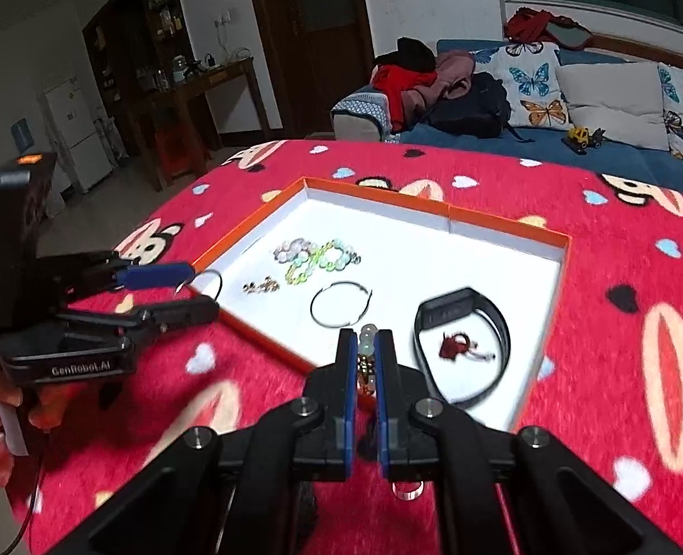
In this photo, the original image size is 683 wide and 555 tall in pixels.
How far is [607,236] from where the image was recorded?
0.862 ft

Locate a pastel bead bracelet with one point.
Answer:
(317,255)

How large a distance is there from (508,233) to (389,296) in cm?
11.9

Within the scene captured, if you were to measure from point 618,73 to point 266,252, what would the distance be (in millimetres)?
1722

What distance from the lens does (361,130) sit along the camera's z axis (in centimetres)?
125.6

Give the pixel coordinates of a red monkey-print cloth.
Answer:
(674, 335)

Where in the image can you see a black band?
(459, 345)

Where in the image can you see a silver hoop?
(338, 304)

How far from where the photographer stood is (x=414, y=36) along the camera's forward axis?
1.595 metres

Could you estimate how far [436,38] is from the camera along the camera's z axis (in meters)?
1.544

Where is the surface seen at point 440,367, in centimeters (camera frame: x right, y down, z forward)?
(6.5, 6.1, 21.7)

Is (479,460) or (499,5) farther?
(499,5)

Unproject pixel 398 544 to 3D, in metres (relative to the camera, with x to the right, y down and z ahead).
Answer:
(0.027, 0.144, 0.141)

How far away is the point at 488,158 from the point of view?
415 millimetres

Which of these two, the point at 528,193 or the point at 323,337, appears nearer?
the point at 323,337

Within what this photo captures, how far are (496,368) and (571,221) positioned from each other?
0.195m

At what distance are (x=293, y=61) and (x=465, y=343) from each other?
8.684ft

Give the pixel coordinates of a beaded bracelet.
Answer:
(366,335)

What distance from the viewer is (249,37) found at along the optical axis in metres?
2.043

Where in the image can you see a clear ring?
[405,494]

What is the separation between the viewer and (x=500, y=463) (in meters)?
0.066

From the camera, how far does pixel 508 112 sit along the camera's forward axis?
1179 mm
